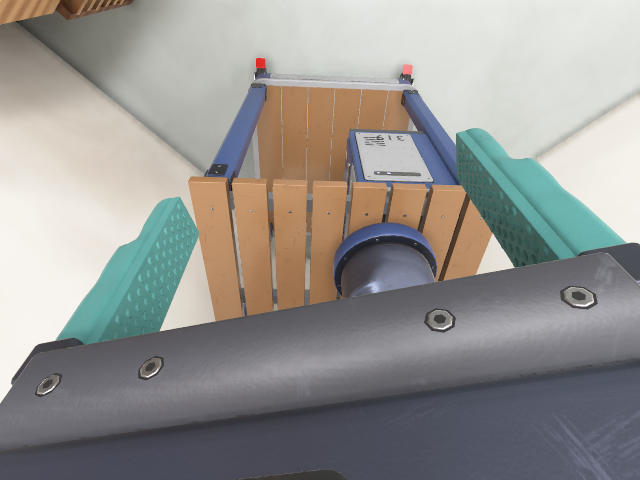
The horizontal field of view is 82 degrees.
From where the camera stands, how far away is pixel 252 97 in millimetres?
1064

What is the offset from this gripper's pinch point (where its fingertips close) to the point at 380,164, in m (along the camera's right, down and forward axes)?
(0.130, -0.139, 0.636)

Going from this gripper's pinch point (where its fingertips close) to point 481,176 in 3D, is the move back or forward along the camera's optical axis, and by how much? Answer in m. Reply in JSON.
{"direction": "back", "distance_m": 0.032}

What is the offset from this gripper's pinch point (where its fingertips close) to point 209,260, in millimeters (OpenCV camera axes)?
(-220, 63, 590)

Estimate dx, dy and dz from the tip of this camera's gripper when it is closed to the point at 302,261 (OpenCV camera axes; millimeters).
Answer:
(-34, 65, 593)

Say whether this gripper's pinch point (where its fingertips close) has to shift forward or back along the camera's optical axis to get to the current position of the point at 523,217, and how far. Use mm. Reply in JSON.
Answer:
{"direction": "back", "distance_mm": 58}

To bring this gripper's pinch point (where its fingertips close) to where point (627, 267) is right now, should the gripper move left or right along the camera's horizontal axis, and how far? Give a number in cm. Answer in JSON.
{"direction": "right", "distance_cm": 6.1}

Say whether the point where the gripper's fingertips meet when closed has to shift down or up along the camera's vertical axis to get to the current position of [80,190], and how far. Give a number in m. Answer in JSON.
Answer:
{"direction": "up", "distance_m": 0.117}

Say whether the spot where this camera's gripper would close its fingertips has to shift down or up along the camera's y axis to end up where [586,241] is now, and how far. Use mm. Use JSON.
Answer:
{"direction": "down", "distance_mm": 22}

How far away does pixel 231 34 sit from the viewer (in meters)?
1.240

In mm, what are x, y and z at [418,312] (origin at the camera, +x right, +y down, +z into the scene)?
(16, 12, 61)

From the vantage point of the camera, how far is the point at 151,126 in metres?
1.429

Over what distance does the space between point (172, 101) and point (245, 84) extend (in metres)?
0.284

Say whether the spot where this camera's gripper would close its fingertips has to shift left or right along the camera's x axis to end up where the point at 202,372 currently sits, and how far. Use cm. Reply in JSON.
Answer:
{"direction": "left", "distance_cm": 1.8}

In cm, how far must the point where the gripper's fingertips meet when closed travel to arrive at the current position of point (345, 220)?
77.3

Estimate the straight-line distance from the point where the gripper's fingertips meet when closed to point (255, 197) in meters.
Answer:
0.517

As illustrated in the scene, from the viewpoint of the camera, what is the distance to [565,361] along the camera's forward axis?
0.161ft

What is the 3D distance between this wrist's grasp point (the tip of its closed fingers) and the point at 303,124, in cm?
117.4

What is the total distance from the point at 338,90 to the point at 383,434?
1258 millimetres

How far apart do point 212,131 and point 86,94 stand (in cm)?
42.8
